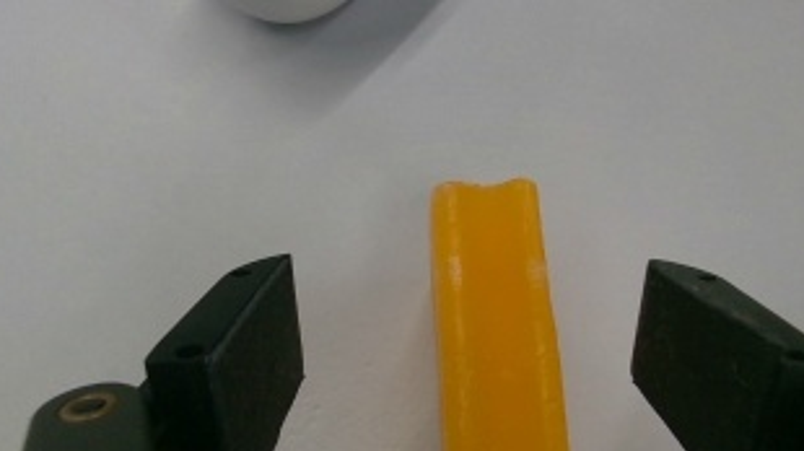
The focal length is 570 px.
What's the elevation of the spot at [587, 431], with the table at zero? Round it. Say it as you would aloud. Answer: zero centimetres
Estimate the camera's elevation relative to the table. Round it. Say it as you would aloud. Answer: twenty centimetres
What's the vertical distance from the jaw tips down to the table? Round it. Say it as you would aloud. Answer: ten centimetres
